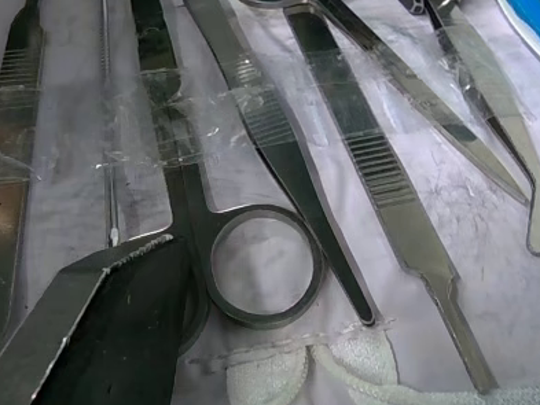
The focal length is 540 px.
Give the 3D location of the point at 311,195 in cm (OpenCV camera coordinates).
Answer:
(0.9, -0.2, 11.9)

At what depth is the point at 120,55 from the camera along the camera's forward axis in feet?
0.497

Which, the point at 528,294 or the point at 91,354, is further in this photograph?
the point at 528,294

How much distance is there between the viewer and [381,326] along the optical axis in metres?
0.102

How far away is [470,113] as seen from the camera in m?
0.133

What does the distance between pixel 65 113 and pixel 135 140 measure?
0.022 m

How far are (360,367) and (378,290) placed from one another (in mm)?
17

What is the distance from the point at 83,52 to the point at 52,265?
6.9 centimetres

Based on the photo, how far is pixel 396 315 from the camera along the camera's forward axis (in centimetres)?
10.3

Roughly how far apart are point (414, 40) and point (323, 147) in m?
0.051

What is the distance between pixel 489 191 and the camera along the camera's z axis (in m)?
0.118

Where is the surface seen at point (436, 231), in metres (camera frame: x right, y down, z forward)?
(0.035, 0.006, 0.112)

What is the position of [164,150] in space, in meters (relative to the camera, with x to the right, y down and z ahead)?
(-0.025, -0.012, 0.128)

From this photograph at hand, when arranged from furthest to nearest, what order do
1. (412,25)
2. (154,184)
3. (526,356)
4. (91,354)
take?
(412,25) → (154,184) → (526,356) → (91,354)

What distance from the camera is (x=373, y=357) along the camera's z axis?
0.322ft

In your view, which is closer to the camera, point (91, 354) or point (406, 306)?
point (91, 354)

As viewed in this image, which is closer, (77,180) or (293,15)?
(77,180)

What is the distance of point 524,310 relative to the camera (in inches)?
3.92

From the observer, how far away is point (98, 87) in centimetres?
14.3

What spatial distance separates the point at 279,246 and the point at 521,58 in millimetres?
93

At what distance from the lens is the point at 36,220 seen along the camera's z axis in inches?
4.70

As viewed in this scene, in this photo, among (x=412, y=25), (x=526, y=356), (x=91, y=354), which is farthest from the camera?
(x=412, y=25)
